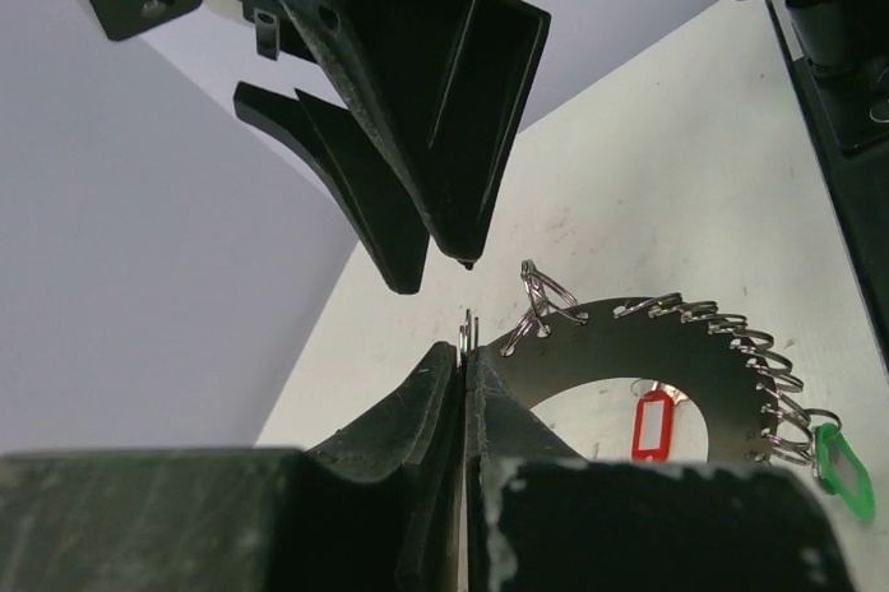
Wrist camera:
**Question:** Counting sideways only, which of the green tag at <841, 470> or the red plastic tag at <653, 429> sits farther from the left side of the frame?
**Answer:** the green tag

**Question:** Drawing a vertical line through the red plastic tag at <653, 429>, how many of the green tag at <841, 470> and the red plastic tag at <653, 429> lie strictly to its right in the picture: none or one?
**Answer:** one

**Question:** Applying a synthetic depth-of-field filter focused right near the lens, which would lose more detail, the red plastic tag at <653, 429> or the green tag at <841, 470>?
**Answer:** the red plastic tag

